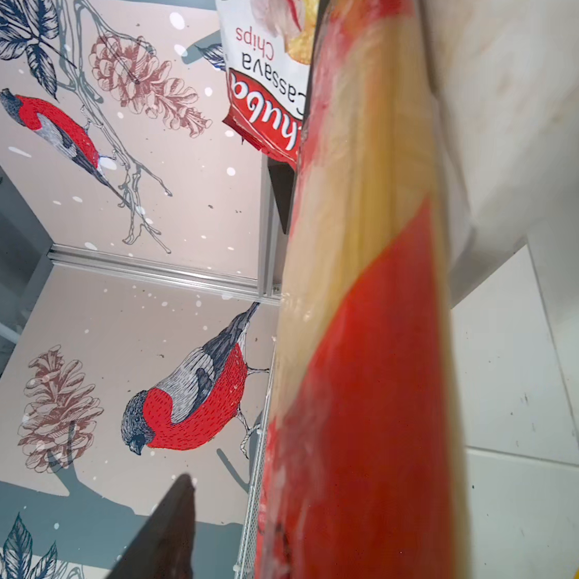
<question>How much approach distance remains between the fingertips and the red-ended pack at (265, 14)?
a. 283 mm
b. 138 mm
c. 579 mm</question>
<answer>a</answer>
